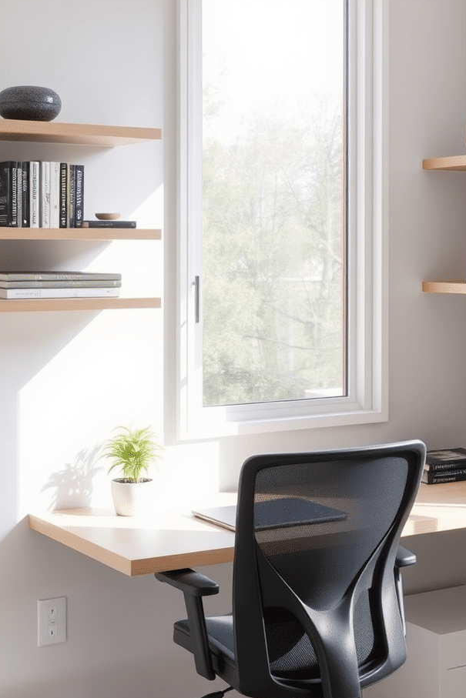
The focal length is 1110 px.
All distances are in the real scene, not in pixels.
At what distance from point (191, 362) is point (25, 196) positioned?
2.49 ft

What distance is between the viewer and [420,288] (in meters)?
3.66

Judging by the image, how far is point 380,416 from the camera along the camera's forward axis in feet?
11.8

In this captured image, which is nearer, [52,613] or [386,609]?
[386,609]

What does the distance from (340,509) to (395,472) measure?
155 mm

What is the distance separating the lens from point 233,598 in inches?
93.9

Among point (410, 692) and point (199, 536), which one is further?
point (410, 692)

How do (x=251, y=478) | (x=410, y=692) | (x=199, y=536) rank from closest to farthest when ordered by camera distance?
(x=251, y=478), (x=199, y=536), (x=410, y=692)

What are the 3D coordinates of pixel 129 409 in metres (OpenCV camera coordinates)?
(-0.29, 0.17, 3.19)

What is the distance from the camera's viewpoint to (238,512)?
2.39 metres

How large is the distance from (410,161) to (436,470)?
3.33 feet

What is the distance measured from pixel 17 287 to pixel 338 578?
1053mm

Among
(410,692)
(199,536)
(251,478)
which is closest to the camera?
(251,478)

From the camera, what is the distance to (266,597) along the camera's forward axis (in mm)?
2442

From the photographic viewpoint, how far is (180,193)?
3.20m

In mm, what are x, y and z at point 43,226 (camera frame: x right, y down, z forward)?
(-478, -310, 2811)

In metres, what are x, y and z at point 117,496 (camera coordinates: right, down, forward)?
(-0.31, 0.40, 3.04)

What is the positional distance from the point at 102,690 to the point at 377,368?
1287 mm

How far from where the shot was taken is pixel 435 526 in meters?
2.94

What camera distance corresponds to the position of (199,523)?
296cm

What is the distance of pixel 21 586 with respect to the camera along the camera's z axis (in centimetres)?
306

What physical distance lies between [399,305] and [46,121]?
4.54 feet

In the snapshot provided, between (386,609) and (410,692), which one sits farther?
(410,692)
